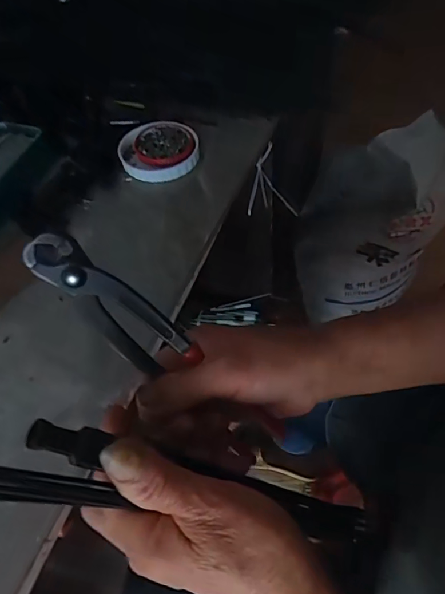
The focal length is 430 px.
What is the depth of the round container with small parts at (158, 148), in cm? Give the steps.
Edge pixels: (117, 151), (199, 151)
Real size ≈ 9.3 cm
Size in pixels = 199 - 117 = 82 px
Distance from the camera = focal length * real size / size in pixels = 430 * 9.3 / 82 = 48.8 cm
